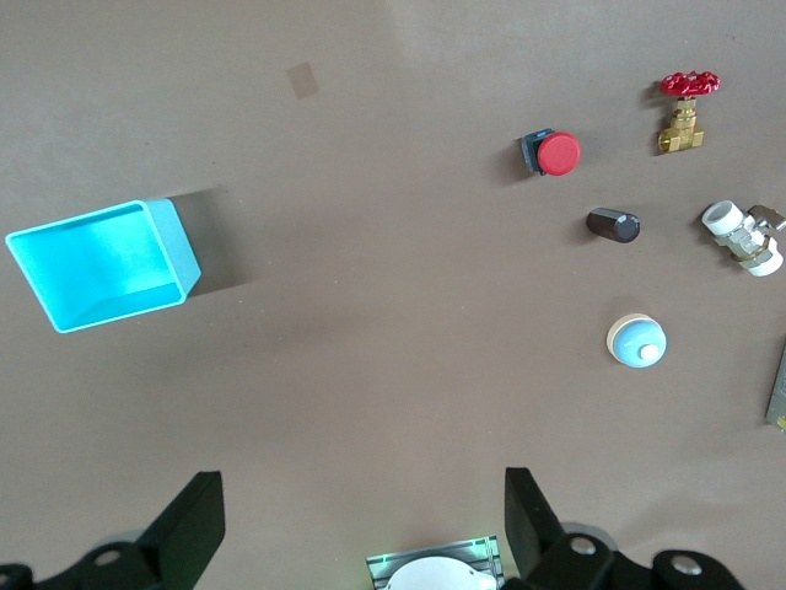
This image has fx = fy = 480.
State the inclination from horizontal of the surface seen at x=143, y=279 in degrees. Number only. 2
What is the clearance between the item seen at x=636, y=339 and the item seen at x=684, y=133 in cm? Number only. 18.5
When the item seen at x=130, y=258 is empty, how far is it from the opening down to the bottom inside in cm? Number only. 6.9
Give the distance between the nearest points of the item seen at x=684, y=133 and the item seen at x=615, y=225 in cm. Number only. 7.4
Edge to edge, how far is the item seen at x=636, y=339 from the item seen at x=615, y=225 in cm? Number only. 11.4
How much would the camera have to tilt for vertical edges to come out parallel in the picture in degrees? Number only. 70
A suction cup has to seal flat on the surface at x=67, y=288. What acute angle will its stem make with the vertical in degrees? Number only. 86
